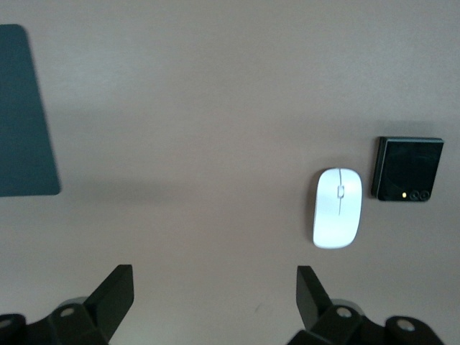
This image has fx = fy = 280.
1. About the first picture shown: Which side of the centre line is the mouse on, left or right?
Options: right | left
right
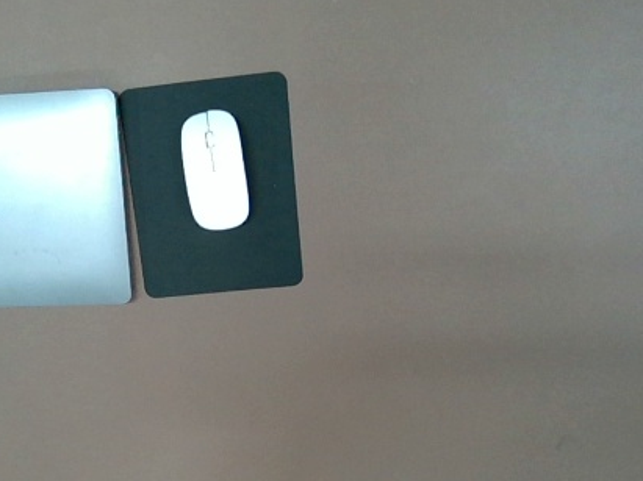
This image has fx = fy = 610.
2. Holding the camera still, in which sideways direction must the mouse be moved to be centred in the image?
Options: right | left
right
